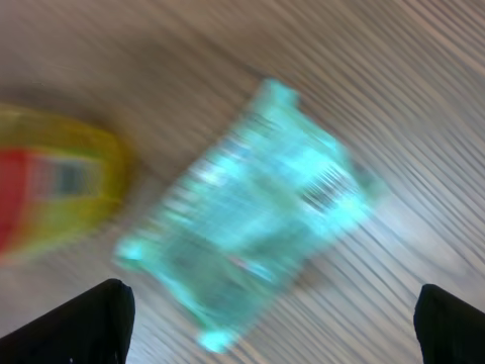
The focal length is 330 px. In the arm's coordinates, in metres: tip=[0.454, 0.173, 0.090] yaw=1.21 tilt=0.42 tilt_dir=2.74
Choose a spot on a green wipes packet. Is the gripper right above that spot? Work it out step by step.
Green wipes packet: at (263, 202)
Where the gripper would land: (267, 241)
Gap right in the picture ≈ -0.002 m
Gap up in the picture ≈ 0.020 m
Picture right, in the arm's axes = (cos(yaw), sin(yaw)) = (cos(1.21), sin(1.21)) = (0.353, 0.936)
Picture up, in the arm's axes = (-sin(yaw), cos(yaw)) = (-0.936, 0.353)
Move = gap right × picture right + gap up × picture up = -0.002 × (0.353, 0.936) + 0.020 × (-0.936, 0.353) = (-0.019, 0.005) m
Target = tip + move = (0.454, 0.173) + (-0.019, 0.005) = (0.435, 0.178) m
Distance to move = √((-0.019)² + 0.005²) = 0.01965 m
Lined up (within 0.02 m)? 0.01965 < 0.02, so yes
